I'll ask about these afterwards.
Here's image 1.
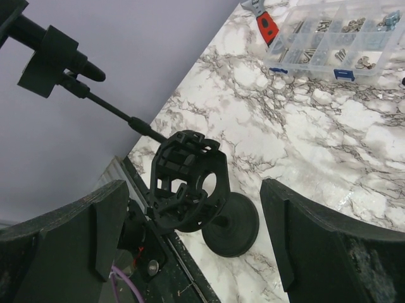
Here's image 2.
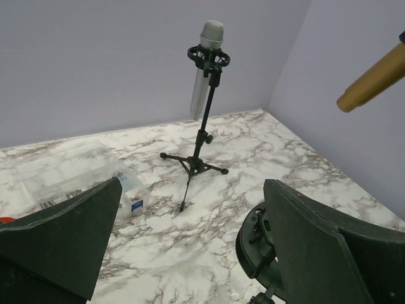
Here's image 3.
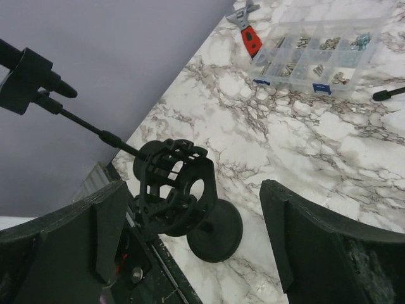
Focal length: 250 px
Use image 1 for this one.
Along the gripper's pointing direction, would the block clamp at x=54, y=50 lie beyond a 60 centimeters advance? No.
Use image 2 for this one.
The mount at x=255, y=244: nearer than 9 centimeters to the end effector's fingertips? No.
